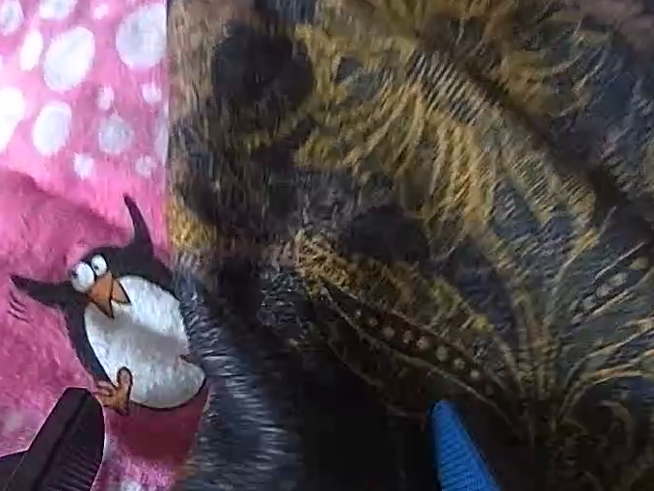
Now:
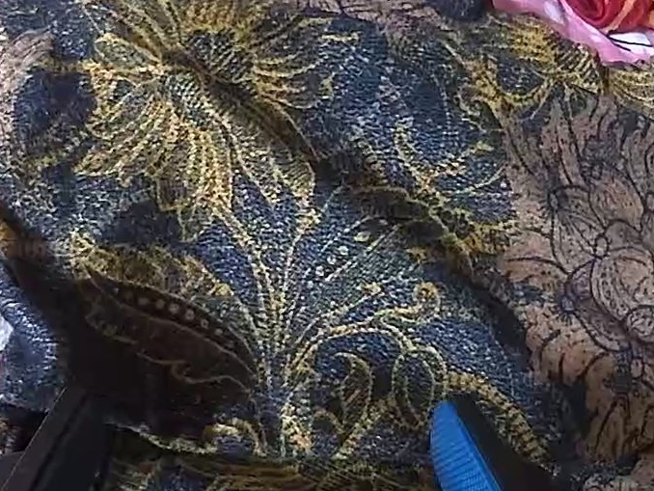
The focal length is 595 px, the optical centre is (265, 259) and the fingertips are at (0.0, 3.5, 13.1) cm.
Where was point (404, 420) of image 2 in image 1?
out of view
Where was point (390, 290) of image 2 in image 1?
out of view
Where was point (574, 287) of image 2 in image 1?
out of view
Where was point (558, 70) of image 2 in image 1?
out of view
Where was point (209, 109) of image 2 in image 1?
[474, 100]
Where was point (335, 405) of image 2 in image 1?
[597, 464]
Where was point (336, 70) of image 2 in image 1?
[587, 75]
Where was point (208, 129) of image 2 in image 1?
[470, 125]
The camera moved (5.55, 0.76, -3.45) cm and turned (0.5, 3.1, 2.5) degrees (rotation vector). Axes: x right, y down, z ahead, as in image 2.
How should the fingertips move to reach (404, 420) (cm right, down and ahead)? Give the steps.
Same point in image 1: out of view, so can't triangulate
Depth ≈ 14.7 cm
Right of the camera ≈ 3.6 cm
Down from the camera ≈ 4.2 cm
Offset = (right, down, depth) - fingertips = (3.6, 4.2, 14.7) - (0.0, 3.5, 13.1) = (3.6, 0.7, 1.6) cm
Between the fingers? maybe
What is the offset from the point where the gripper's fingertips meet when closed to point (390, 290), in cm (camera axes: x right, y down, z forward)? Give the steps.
Same point in image 1: out of view, so can't triangulate
Depth ≈ 14.9 cm
Right of the camera = (x - centre x) * depth / focal length = (390 - 265) * 14.9 / 595 = 3.1 cm
Down from the camera = (y - centre y) * depth / focal length = (290 - 259) * 14.9 / 595 = 0.8 cm
Offset = (right, down, depth) - fingertips = (3.1, 0.8, 14.9) - (0.0, 3.5, 13.1) = (3.1, -2.7, 1.8) cm
Between the fingers? no
